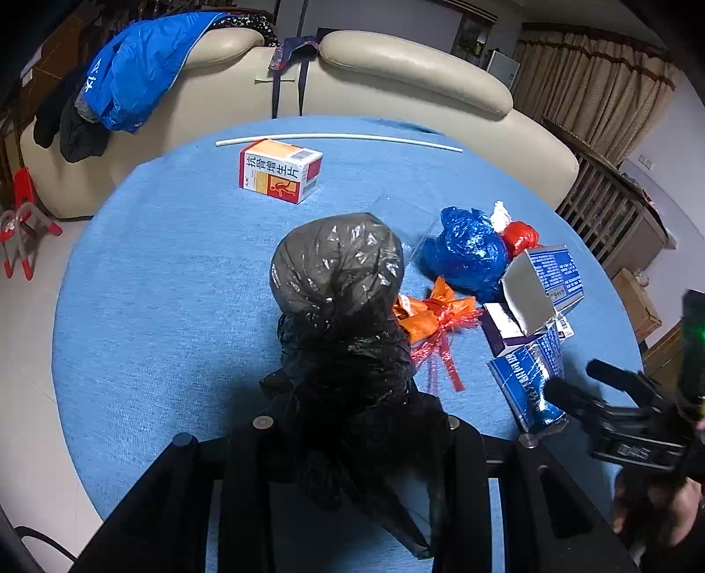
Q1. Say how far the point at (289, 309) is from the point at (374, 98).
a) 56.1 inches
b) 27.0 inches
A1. b

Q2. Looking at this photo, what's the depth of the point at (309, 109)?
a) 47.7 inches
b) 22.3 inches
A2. b

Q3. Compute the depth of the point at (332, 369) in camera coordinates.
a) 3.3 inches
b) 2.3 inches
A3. a

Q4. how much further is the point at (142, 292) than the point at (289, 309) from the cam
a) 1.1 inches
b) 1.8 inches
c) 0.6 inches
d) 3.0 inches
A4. d

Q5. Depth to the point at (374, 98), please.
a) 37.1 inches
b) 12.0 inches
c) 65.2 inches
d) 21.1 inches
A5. d

